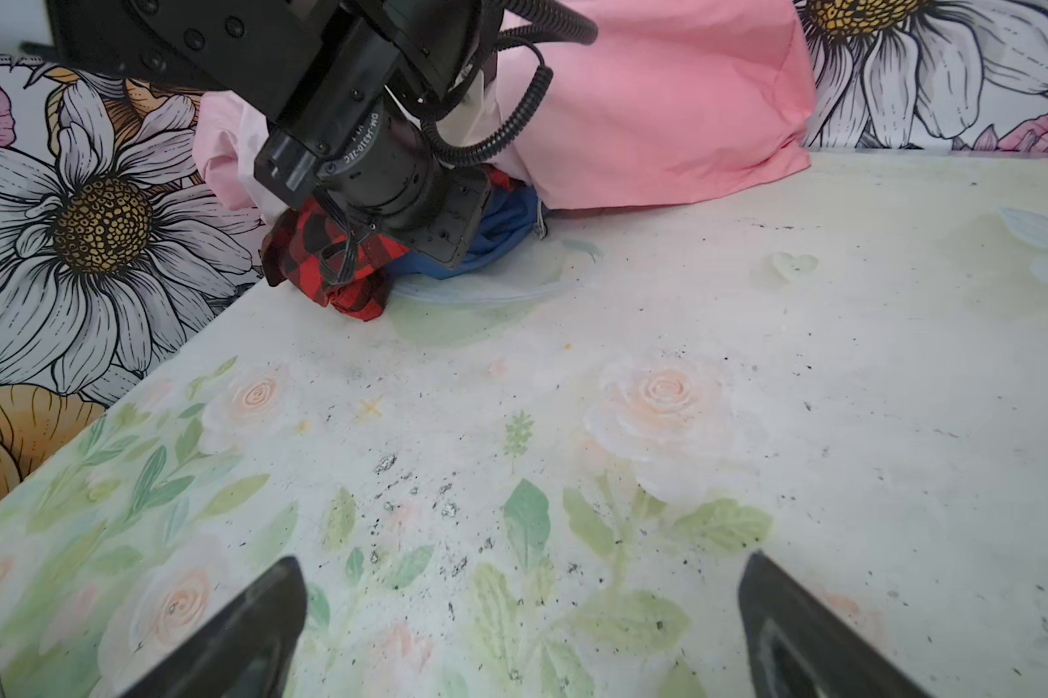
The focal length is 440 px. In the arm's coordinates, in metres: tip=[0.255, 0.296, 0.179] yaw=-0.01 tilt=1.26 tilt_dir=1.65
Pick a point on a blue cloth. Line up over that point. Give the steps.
Blue cloth: at (509, 219)
Where the gripper would land: (611, 694)
Offset right in the picture ≈ -0.047 m
Offset up in the picture ≈ 0.366 m
Picture right, in the arm's axes = (cos(yaw), sin(yaw)) = (cos(-0.01), sin(-0.01)) = (1.000, -0.010)
Picture up, in the arm's axes = (-sin(yaw), cos(yaw)) = (0.010, 1.000)
Move = offset right · picture right + offset up · picture up = -0.047 · (1.000, -0.010) + 0.366 · (0.010, 1.000) = (-0.043, 0.366) m
Target = tip + move = (0.255, 0.296) + (-0.043, 0.366) = (0.212, 0.662) m
Distance to move = √((-0.043)² + 0.366²) = 0.369 m
Already lined up (within 0.02 m)? 0.369 ≥ 0.02, so no
